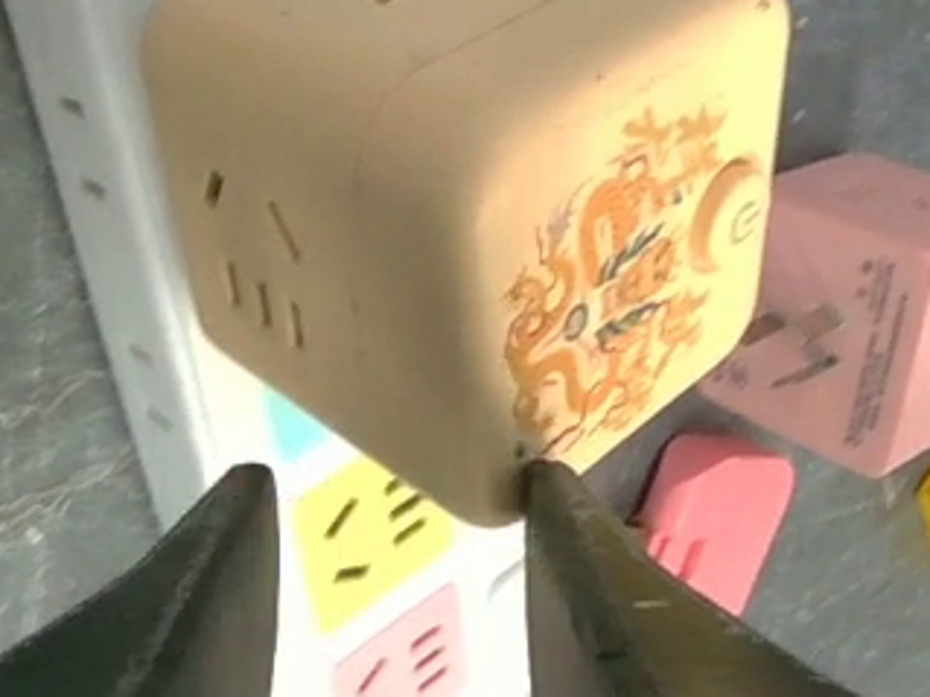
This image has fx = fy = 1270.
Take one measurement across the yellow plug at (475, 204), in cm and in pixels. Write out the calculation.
Real span ~ 7.5 cm
Endpoints: (163, 166), (759, 239)
Span in pixels = sqrt((759 - 163)**2 + (239 - 166)**2) = 600 px
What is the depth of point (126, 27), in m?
0.158
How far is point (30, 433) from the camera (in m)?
0.208
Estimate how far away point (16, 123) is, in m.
0.186
